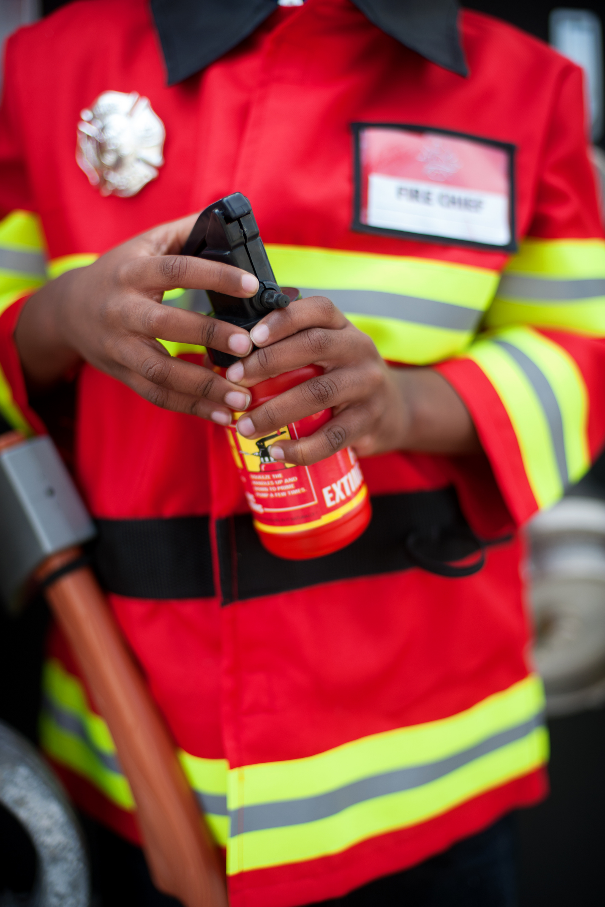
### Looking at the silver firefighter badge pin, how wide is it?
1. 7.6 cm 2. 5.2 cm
2

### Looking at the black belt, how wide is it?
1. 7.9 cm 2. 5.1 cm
2

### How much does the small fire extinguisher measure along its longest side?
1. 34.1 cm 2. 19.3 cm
2

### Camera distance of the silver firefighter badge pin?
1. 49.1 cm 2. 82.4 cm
1

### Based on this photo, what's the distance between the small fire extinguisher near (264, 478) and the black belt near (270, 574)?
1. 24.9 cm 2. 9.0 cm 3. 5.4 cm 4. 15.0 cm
2

